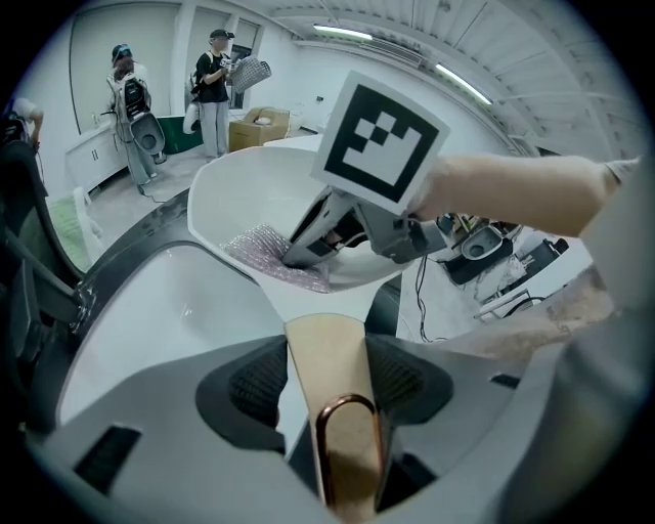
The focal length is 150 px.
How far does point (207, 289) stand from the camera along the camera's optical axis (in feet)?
0.622

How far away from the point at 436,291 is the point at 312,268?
1855 millimetres

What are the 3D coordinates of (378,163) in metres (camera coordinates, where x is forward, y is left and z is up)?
(0.080, -0.030, 0.057)

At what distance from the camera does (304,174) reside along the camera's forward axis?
0.961ft

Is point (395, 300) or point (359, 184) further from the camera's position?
point (395, 300)

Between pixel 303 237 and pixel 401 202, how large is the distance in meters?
0.093

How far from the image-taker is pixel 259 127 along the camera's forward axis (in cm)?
156.4

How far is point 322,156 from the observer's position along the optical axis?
0.262ft

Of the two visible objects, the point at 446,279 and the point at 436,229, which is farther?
the point at 446,279

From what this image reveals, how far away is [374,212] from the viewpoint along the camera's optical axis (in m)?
0.104

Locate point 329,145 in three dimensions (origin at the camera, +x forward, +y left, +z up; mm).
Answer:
(76, -2, 66)

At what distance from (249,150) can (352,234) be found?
0.852ft

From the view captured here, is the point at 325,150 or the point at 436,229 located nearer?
the point at 325,150

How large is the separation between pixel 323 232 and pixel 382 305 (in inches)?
6.68

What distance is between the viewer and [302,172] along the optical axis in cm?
29.1

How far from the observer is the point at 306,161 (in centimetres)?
28.0

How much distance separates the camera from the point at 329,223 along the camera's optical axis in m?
0.125

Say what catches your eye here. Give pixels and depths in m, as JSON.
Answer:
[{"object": "scrubber", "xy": [269, 256], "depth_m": 0.176}]
